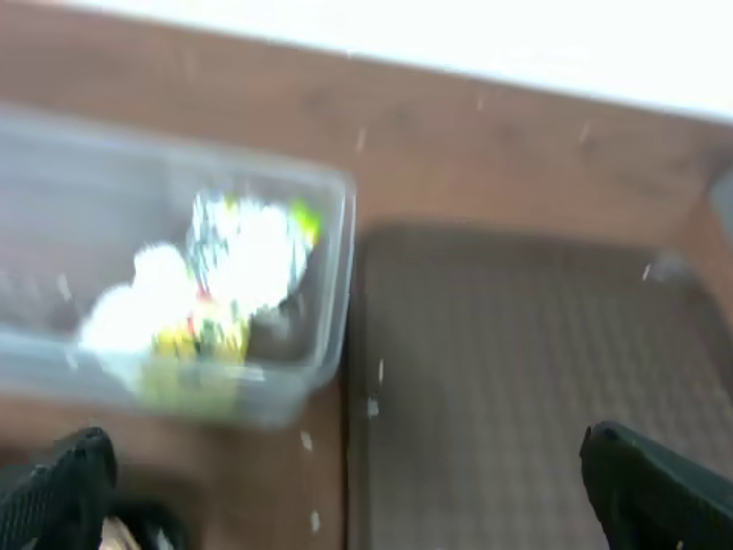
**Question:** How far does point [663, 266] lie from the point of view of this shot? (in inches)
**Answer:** ~16.8 inches.

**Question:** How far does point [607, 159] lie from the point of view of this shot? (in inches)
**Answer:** ~20.4 inches.

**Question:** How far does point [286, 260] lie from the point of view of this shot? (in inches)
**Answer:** ~10.5 inches.

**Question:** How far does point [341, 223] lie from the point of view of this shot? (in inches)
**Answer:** ~11.0 inches.

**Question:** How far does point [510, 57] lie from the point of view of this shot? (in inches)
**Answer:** ~21.7 inches.

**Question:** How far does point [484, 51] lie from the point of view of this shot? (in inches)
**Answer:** ~21.6 inches.

